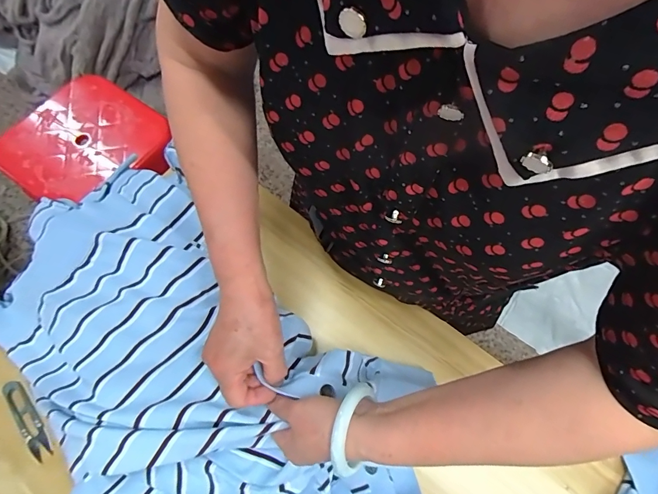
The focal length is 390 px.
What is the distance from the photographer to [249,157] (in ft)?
1.133

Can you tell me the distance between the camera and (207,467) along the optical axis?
401 millimetres

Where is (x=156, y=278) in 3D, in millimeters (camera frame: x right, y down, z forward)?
(-193, 36, 463)

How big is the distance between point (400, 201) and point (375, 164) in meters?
0.027

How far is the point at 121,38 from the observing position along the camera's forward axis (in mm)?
1392

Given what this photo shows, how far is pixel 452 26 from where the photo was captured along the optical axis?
0.140 metres

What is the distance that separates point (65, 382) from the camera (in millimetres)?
445

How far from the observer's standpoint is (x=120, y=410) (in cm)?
40.2

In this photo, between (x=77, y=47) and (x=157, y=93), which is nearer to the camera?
(x=77, y=47)

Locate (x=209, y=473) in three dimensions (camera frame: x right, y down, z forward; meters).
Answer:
(-0.117, 0.224, 0.400)

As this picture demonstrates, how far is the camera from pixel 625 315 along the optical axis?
200 mm

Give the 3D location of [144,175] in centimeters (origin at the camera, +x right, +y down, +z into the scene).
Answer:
(-24.4, -9.5, 55.0)

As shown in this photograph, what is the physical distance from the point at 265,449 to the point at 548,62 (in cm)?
40.9

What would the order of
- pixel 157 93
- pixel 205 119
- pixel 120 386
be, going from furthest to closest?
pixel 157 93, pixel 120 386, pixel 205 119

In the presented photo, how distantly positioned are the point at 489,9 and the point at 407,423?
0.261 meters

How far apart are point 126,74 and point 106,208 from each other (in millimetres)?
1190

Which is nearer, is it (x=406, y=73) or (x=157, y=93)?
(x=406, y=73)

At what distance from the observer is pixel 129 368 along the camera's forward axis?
420 mm

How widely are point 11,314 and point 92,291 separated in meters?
0.146

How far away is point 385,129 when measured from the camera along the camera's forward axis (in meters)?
0.206

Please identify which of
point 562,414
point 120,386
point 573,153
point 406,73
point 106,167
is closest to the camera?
point 573,153

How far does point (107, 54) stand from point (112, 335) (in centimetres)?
132.1

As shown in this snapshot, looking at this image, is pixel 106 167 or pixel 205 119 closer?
pixel 205 119
